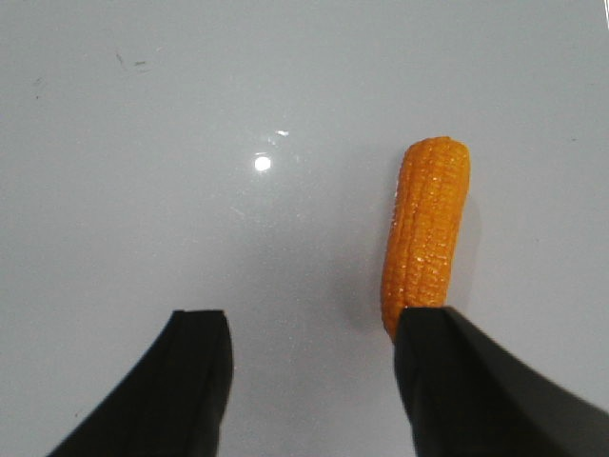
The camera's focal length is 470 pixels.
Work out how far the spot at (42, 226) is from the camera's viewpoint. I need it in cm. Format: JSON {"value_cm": 35.0}
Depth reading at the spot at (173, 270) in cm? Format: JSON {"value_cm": 32.8}
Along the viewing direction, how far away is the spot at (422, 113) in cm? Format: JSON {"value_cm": 35.9}
